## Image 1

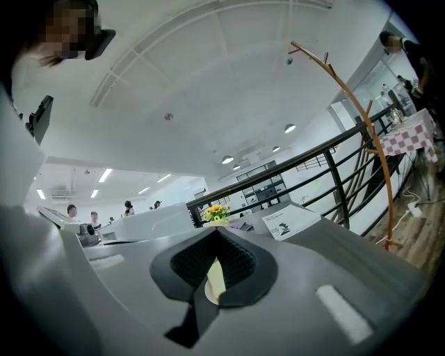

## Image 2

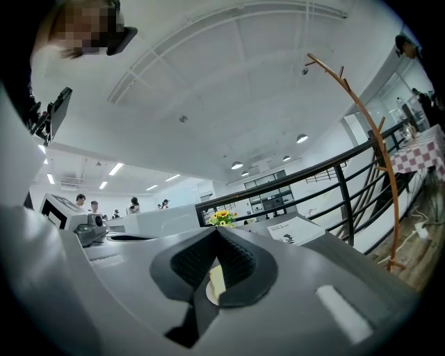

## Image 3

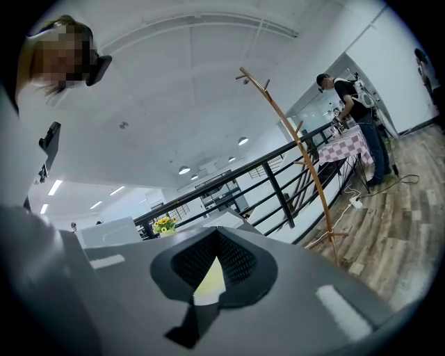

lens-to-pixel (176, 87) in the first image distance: 6.4 feet
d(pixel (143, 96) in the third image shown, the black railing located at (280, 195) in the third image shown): 11.0 feet
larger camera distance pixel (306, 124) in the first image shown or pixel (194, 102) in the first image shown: pixel (306, 124) in the first image shown
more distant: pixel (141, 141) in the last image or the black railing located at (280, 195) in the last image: pixel (141, 141) in the last image
